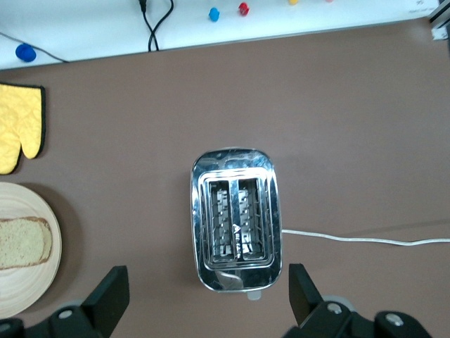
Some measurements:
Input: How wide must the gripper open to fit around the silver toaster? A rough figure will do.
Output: Roughly 15cm.
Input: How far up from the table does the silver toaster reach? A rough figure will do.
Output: Its top is 19cm up.
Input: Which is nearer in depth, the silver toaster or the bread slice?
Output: That would be the silver toaster.
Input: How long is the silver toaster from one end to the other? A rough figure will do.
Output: Probably 24cm.
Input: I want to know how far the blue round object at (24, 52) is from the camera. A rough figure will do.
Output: It's 66cm away.
